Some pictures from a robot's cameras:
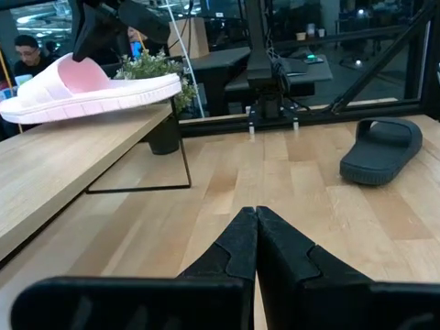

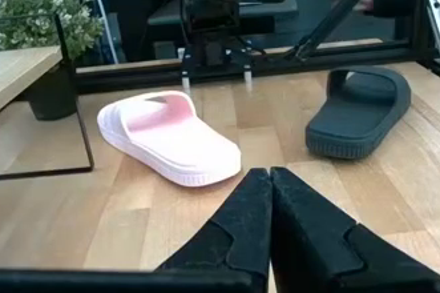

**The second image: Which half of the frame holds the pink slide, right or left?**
Left.

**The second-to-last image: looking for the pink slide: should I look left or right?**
Left.

